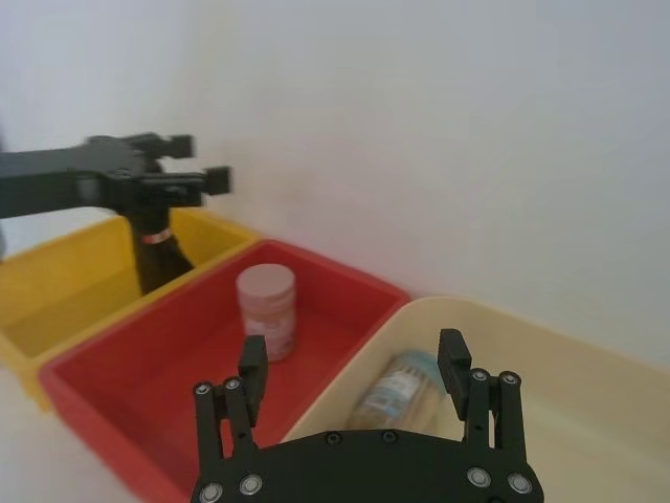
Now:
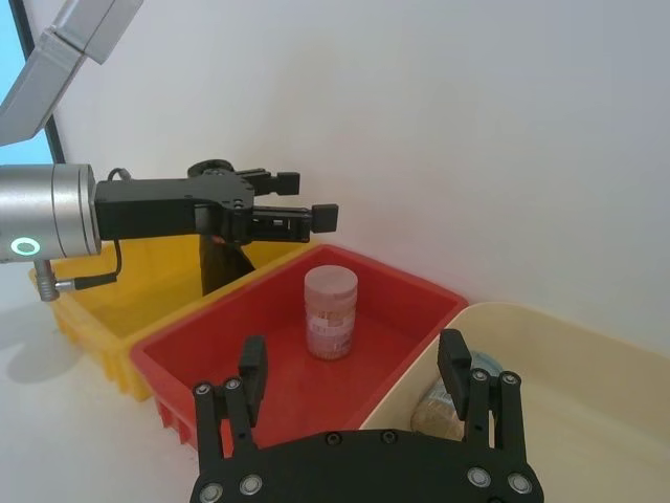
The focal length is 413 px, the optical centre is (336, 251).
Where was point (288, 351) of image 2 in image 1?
[226, 356]
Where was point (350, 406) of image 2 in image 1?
[288, 411]
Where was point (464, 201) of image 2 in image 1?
[400, 192]
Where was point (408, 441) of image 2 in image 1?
on the gripper
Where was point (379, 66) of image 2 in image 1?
[304, 49]
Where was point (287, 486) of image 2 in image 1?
on the gripper
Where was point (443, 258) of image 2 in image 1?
[384, 251]
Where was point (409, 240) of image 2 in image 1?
[349, 233]
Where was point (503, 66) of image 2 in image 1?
[428, 47]
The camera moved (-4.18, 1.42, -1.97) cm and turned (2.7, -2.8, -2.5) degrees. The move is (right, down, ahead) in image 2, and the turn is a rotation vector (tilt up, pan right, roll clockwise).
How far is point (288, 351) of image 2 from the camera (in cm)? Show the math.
Match in image 1: (226, 356)
Lens distortion: small
Corrected for the turn = (226, 356) rotated by (-2.7, 2.8, 2.5) degrees = (241, 371)
Parallax in x = 241 − 288 = -47 px
Pixels from centre = 241 − 336 = -95 px
Depth = (focal length × move right − pixels from centre × move ahead) / parallax = (413 × (-4.18) − (-95) × (-1.97)) / (-47) = (-1726.34 − 187.15) / (-47) = -1913.49 / (-47) = 40.7 cm
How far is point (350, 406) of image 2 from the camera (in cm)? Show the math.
Match in image 1: (288, 411)
Lens distortion: small
Corrected for the turn = (288, 411) rotated by (-2.7, 2.8, 2.5) degrees = (300, 431)
Parallax in x = 300 − 350 = -50 px
Pixels from centre = 300 − 336 = -36 px
Depth = (focal length × move right − pixels from centre × move ahead) / parallax = (413 × (-4.18) − (-36) × (-1.97)) / (-50) = (-1726.34 − 70.92) / (-50) = -1797.26 / (-50) = 35.9 cm
